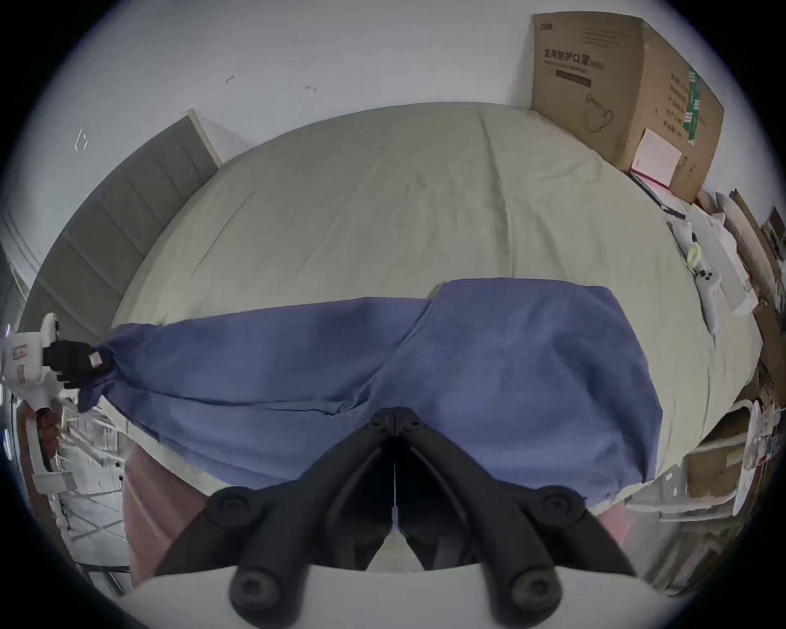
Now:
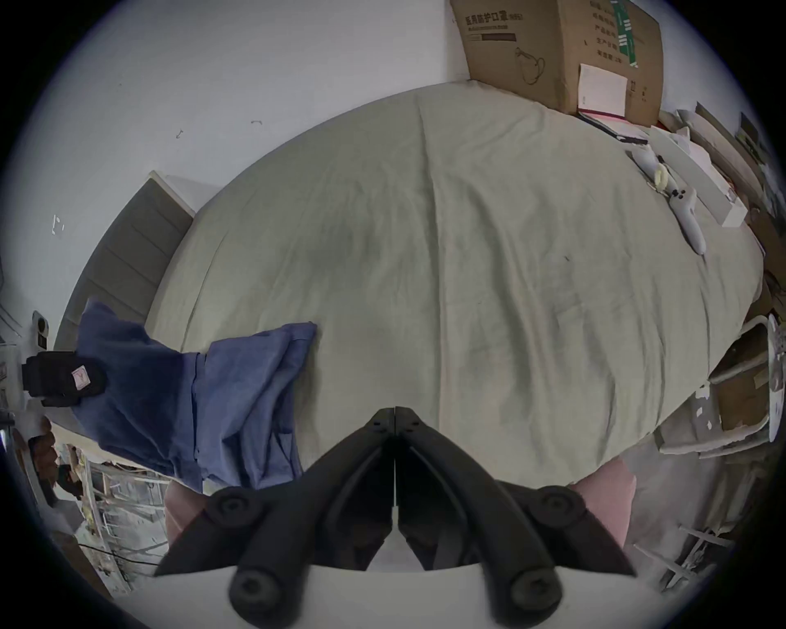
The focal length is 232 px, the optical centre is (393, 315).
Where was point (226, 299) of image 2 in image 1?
[244, 260]
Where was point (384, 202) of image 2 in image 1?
[450, 205]
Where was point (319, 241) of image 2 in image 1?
[372, 225]
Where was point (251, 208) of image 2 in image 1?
[290, 171]
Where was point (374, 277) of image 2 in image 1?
[437, 281]
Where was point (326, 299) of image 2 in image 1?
[375, 290]
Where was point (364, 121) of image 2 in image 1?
[424, 118]
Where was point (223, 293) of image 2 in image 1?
[242, 252]
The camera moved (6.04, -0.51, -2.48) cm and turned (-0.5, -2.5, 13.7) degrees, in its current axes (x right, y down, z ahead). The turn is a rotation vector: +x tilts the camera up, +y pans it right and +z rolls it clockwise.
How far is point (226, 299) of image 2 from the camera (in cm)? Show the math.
Same point in image 1: (244, 260)
Lens distortion: too large to triangulate
Depth: about 32.1 cm
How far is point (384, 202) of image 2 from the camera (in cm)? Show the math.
Same point in image 1: (450, 205)
Lens distortion: too large to triangulate
Depth: about 29.1 cm
